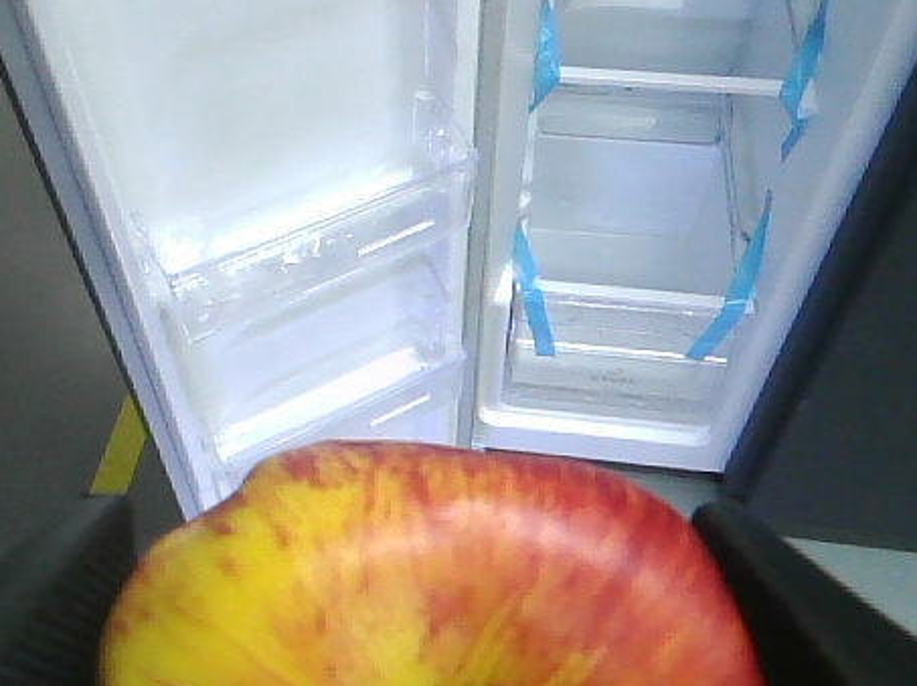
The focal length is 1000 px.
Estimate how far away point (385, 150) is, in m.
0.753
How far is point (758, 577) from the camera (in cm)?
10.3
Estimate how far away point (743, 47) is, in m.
1.167
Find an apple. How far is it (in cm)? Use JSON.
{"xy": [442, 638], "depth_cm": 9.1}
